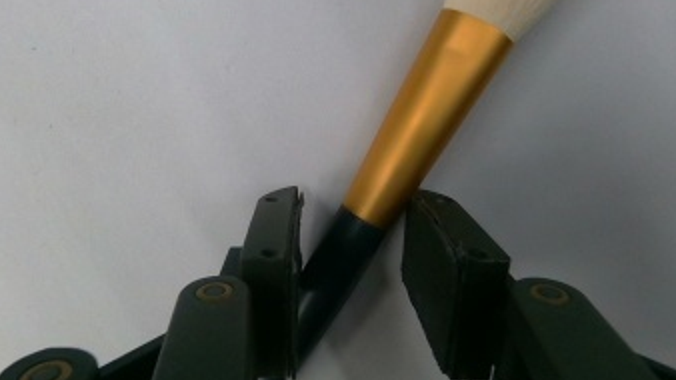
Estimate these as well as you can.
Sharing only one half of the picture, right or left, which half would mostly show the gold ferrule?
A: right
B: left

A: right

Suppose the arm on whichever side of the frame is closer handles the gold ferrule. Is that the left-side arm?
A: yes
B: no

B: no

